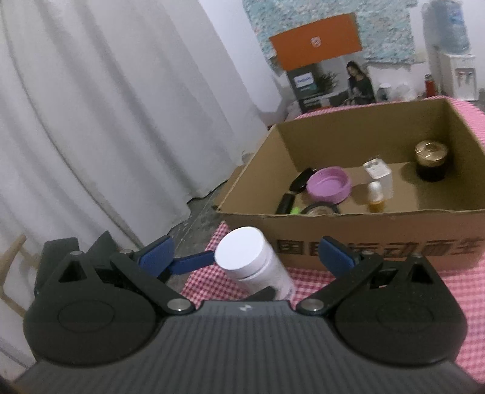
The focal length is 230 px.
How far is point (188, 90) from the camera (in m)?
1.30
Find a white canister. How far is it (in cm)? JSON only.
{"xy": [248, 259], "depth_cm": 20.1}
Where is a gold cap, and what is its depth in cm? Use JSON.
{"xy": [432, 153], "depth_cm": 25.1}
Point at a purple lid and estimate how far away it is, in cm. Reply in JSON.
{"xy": [330, 185], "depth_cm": 36.6}
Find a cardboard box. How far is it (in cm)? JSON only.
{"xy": [399, 230], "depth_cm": 16.3}
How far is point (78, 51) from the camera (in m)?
0.77
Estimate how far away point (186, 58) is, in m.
1.29
